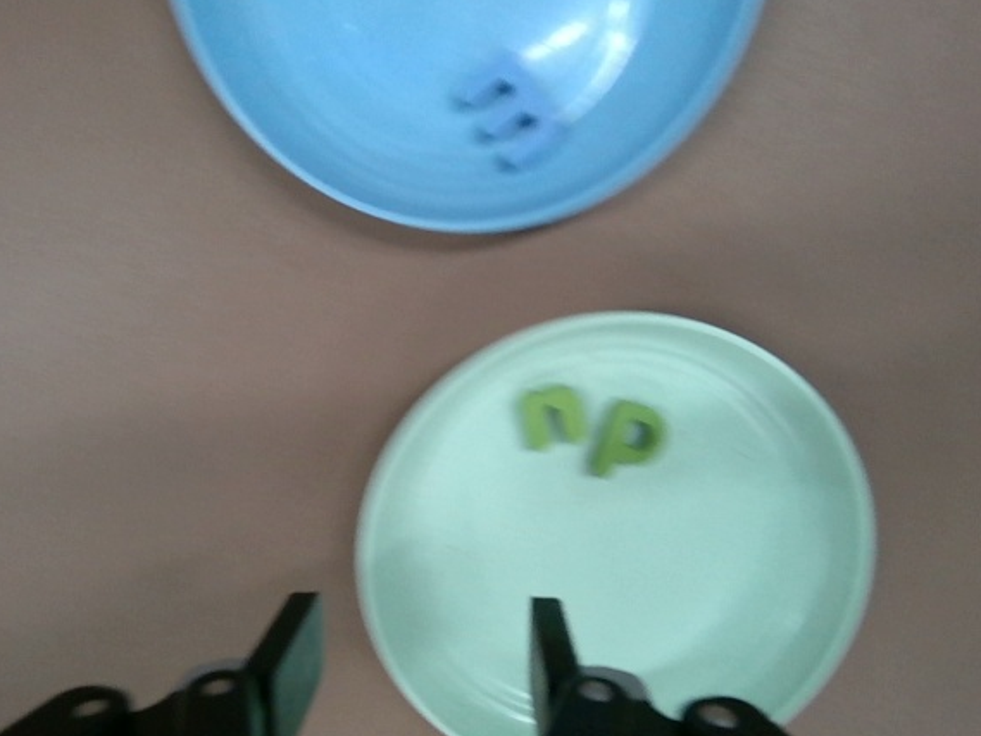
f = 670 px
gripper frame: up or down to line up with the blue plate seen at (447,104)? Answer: To aim directly at the blue plate seen at (447,104), the end effector must shift, in its own frame, up.
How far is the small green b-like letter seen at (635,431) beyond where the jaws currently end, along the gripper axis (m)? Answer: Something like 0.111m.
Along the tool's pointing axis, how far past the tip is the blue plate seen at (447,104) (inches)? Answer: About 3.8in.
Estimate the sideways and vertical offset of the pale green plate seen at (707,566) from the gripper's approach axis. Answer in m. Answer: It's 0.113m right and 0.021m down in the gripper's frame.
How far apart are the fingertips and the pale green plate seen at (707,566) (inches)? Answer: Roughly 6.5in.
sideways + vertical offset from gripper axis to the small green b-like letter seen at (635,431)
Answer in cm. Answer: Move the gripper 7.9cm right and 3.9cm up.
